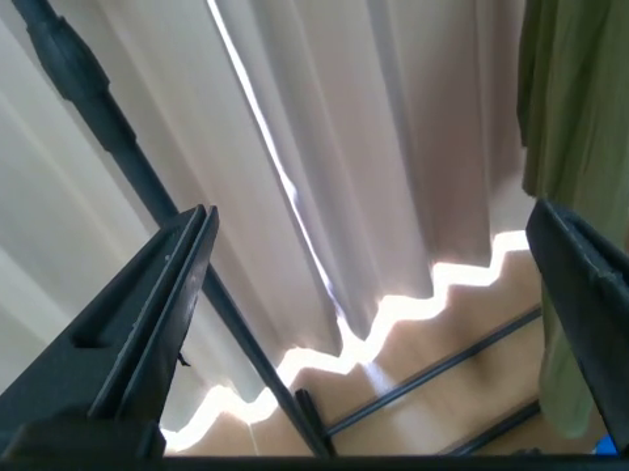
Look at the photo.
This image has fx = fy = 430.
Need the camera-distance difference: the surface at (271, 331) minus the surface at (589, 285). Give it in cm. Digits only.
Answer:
66.1
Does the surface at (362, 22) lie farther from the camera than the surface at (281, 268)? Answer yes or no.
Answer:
no
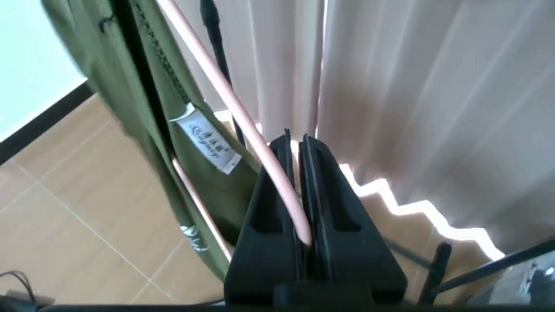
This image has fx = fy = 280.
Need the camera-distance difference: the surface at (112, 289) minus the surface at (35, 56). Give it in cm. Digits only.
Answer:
-23.2
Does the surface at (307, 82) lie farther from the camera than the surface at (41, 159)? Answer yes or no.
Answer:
no
